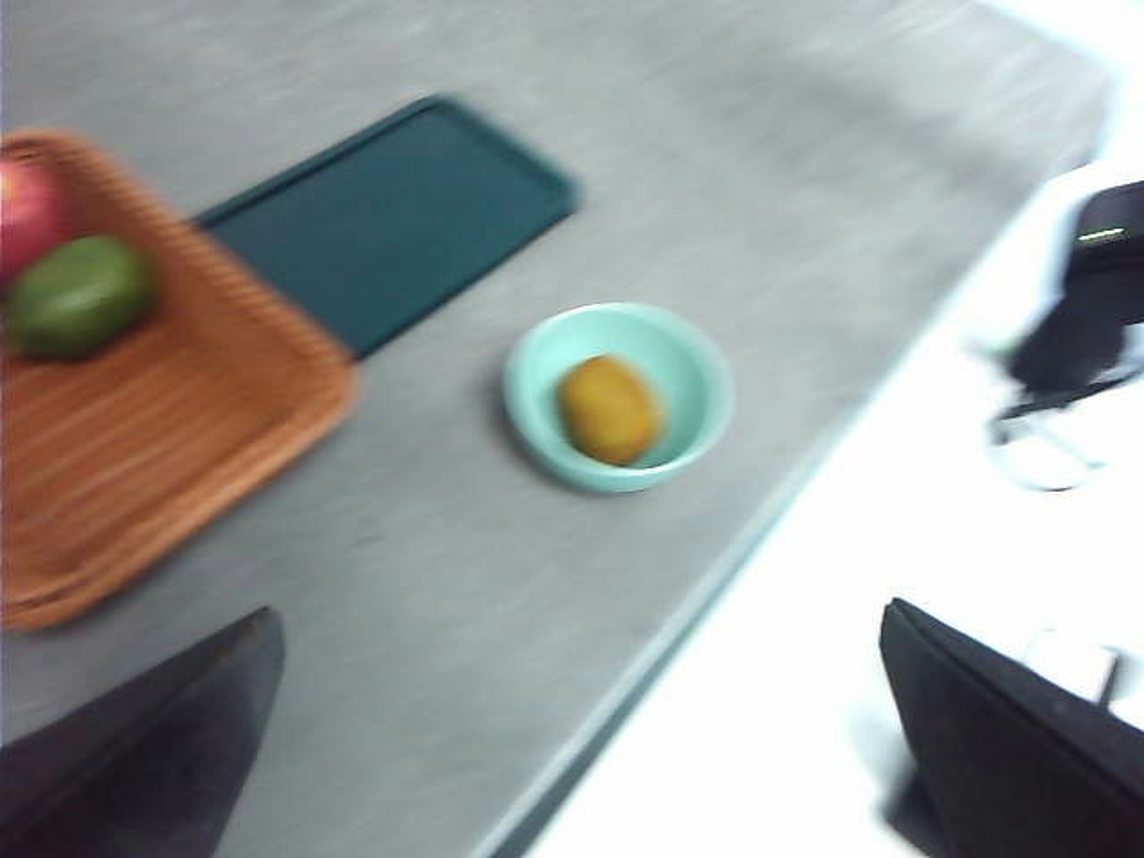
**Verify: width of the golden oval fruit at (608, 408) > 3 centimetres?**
yes

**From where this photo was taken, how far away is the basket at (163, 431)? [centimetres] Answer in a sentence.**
Looking through the camera, the basket at (163, 431) is about 45 centimetres away.

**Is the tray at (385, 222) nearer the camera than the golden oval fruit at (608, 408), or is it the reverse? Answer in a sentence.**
Between the tray at (385, 222) and the golden oval fruit at (608, 408), the lens is nearest to the golden oval fruit.

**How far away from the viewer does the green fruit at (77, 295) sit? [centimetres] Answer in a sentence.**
The range from the camera to the green fruit at (77, 295) is 43 centimetres.

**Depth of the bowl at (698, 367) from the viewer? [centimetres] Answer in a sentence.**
In camera coordinates, the bowl at (698, 367) has a depth of 49 centimetres.

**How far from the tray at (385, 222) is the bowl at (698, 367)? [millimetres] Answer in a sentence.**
The bowl at (698, 367) and the tray at (385, 222) are 248 millimetres apart.

